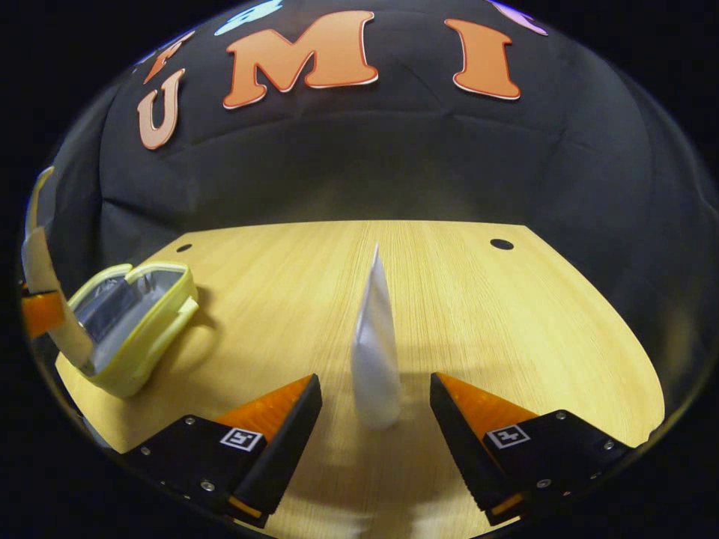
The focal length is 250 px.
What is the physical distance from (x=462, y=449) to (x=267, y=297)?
361 mm

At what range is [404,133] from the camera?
441 mm

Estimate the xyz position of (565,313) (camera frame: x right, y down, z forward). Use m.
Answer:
(0.309, 0.072, 0.260)

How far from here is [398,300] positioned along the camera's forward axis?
0.34 metres

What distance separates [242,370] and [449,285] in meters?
0.33

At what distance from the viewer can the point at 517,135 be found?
385 mm

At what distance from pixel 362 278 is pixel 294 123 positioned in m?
0.42

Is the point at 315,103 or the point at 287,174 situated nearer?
the point at 315,103

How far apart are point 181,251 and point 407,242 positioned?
2.135 ft

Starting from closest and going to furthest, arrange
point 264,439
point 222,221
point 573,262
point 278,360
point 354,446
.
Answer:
point 264,439 → point 354,446 → point 278,360 → point 573,262 → point 222,221

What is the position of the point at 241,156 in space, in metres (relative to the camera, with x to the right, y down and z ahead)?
(-0.302, -0.328, 0.498)

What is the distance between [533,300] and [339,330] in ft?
0.97

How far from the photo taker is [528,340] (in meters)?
0.23

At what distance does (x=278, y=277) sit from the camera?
424 millimetres

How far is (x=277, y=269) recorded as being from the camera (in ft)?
1.48

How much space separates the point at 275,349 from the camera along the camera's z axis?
0.894ft

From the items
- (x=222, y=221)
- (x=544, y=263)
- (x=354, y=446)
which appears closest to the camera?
(x=354, y=446)

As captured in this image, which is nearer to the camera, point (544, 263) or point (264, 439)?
point (264, 439)

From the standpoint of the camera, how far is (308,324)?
1.026ft

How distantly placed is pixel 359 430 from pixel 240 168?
662 millimetres

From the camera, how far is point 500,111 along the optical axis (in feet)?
1.16

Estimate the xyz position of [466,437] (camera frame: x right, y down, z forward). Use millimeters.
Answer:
(45, 82, 72)

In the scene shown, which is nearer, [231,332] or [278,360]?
[278,360]
